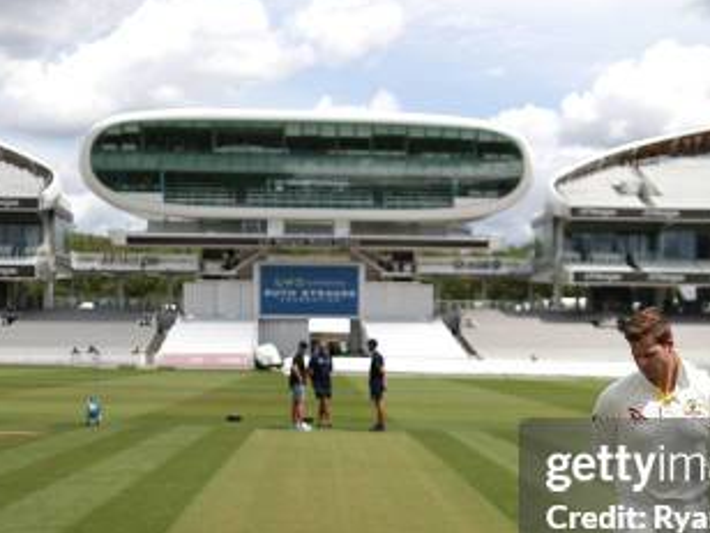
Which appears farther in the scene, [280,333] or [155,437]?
[280,333]

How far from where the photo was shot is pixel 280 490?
1450cm

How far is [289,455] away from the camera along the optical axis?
60.6ft

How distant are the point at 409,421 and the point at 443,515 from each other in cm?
1374

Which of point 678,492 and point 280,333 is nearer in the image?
point 678,492

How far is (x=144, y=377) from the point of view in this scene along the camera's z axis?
4860cm

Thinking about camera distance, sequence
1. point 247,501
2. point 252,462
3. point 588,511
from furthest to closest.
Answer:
point 252,462 → point 247,501 → point 588,511

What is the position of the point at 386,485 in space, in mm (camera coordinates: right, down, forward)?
(438, 3085, 15024)

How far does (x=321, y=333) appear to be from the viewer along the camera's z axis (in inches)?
3070

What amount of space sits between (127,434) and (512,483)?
9336 millimetres

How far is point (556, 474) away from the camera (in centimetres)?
695

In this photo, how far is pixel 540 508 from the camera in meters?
12.0

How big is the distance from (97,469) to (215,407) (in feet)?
46.0

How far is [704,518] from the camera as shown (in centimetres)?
577

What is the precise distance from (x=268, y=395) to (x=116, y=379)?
1248cm

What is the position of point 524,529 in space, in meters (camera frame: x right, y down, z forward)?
(1.80, 2.79, 11.27)

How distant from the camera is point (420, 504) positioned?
13.5 m

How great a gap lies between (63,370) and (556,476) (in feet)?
167

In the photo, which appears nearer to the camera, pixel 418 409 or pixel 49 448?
pixel 49 448

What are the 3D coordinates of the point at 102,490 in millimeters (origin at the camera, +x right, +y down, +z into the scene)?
(-3335, 2961, 14230)

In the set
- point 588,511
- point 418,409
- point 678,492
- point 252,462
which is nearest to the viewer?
point 678,492

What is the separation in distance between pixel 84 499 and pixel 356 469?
190 inches

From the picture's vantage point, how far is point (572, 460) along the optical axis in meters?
6.79
